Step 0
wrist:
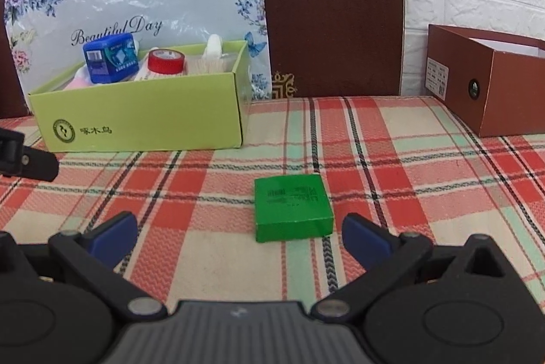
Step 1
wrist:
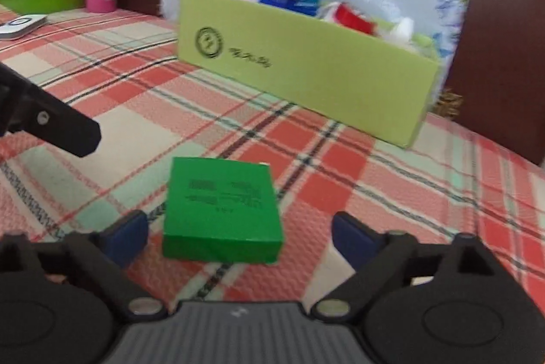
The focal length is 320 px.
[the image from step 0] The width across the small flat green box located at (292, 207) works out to 61 mm.
